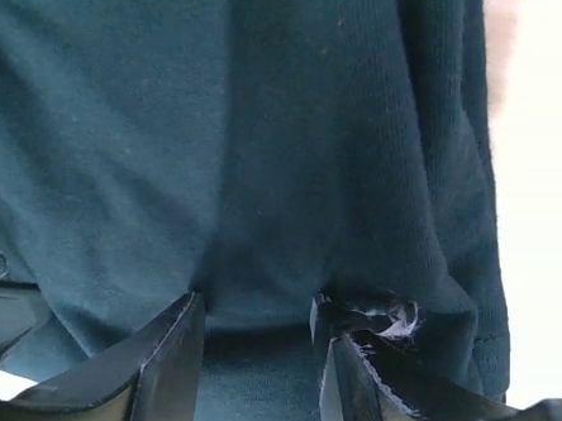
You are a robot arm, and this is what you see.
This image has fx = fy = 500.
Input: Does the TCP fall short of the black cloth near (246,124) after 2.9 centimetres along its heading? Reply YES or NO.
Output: NO
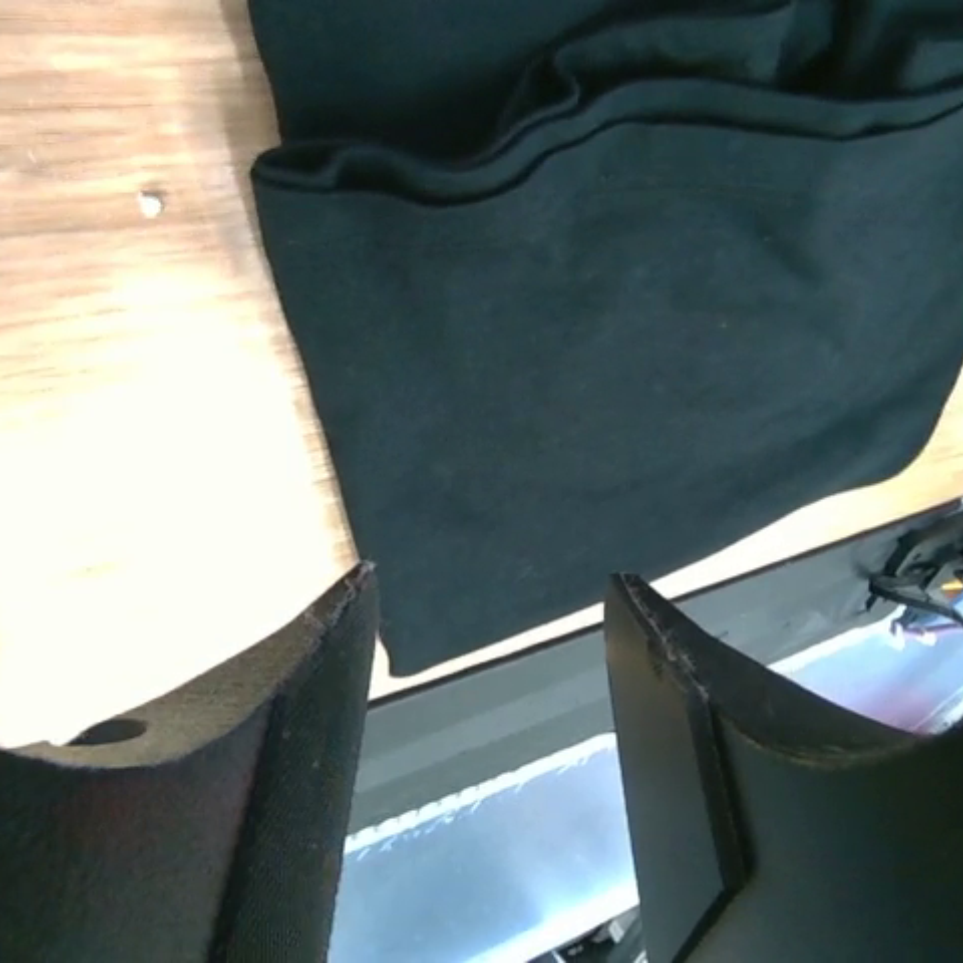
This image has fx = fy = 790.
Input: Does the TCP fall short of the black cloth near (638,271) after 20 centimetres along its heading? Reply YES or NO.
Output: NO
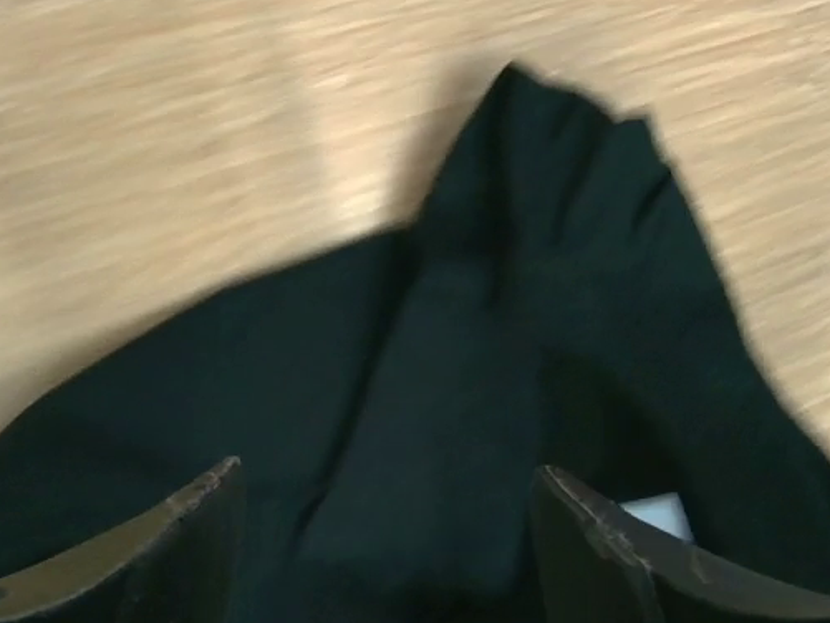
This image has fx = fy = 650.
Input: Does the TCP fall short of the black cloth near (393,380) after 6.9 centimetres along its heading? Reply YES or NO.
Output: YES
